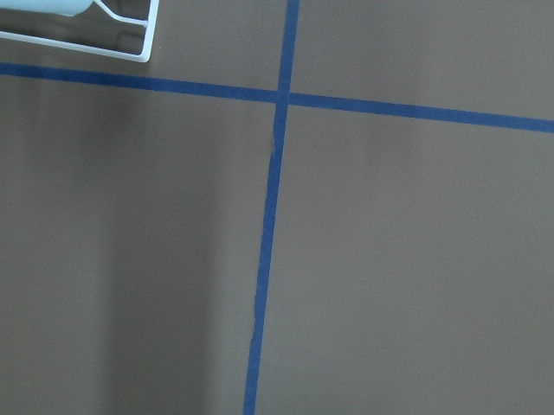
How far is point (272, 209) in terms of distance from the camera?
1.088 ft

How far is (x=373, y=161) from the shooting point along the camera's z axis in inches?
12.95

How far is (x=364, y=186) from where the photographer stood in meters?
0.33

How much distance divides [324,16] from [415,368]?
30.3cm

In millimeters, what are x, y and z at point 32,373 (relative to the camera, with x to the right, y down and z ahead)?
(-210, 144, 341)

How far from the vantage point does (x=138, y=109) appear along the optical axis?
0.33 m

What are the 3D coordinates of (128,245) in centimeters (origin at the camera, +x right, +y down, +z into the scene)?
(-12.4, 3.3, 33.3)

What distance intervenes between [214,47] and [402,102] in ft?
0.52

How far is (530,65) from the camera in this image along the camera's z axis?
1.063 ft

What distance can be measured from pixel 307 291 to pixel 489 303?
15.4 centimetres

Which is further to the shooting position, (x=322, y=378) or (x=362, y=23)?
(x=322, y=378)

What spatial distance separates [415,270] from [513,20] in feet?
0.71

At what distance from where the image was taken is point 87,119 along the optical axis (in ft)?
1.07

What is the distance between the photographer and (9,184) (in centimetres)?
32.9

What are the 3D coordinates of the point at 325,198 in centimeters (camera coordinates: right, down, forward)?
(4.0, -0.6, 33.1)

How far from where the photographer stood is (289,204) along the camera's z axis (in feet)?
1.09

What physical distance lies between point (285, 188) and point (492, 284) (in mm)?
193

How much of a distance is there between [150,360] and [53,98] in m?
0.23

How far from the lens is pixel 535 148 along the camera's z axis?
1.079ft
